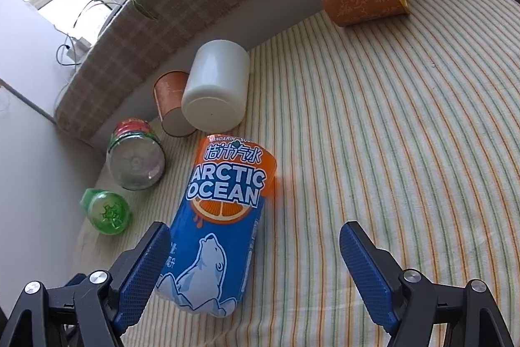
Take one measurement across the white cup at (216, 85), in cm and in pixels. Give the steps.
Physical size ≈ 6.4 cm
Endpoints: (187, 82), (247, 90)
Size in pixels = √((247 − 187)² + (90 − 82)²) = 61 px
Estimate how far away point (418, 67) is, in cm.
17.4
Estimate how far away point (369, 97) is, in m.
0.192
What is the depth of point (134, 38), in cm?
37.7
